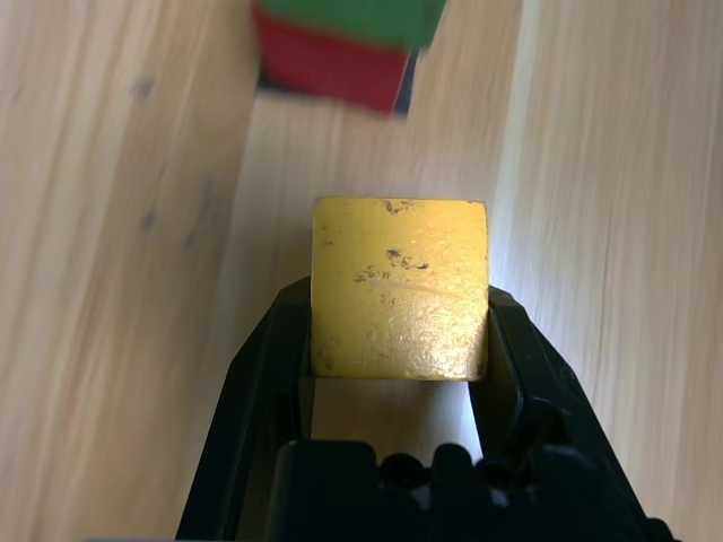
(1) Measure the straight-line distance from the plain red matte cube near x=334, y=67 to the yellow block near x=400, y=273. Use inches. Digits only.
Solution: 2.6
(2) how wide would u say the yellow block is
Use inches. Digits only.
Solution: 1.5
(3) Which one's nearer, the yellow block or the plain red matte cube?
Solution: yellow block
